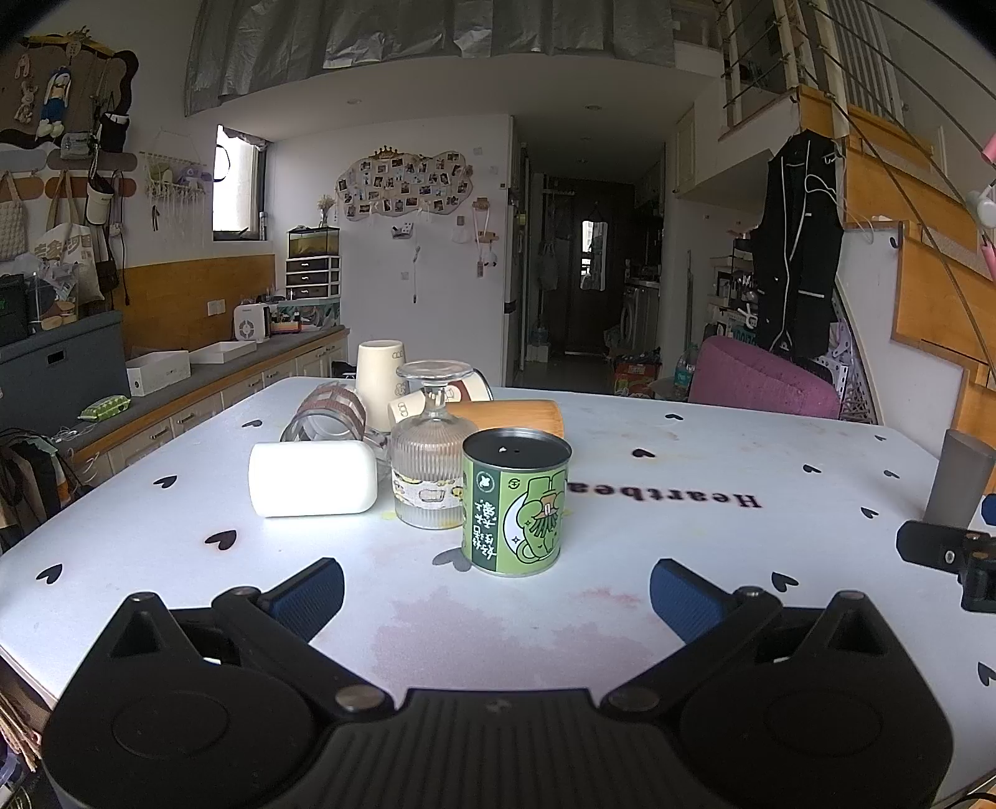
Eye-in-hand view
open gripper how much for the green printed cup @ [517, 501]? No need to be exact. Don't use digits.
Sixty-five millimetres.

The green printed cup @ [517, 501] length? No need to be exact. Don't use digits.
One hundred millimetres.

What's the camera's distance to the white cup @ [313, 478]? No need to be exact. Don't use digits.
Three hundred thirty-six millimetres.

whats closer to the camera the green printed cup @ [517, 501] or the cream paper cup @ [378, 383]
The green printed cup.

